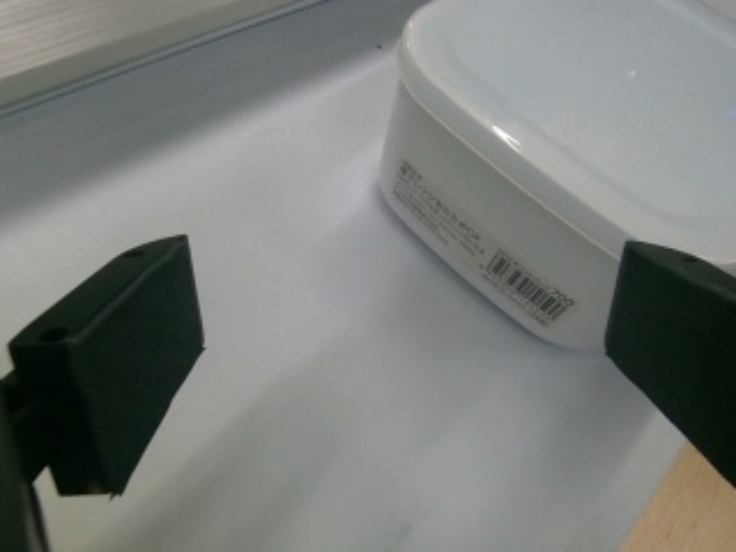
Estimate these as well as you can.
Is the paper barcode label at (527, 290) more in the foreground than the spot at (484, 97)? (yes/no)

no

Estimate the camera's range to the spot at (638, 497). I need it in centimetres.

approximately 14.7 cm

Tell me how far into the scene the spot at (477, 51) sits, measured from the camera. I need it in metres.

approximately 0.143 m

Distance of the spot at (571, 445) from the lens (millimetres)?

approximately 152 mm

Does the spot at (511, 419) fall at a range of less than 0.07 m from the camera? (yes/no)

no

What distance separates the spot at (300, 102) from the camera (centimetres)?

approximately 21.0 cm

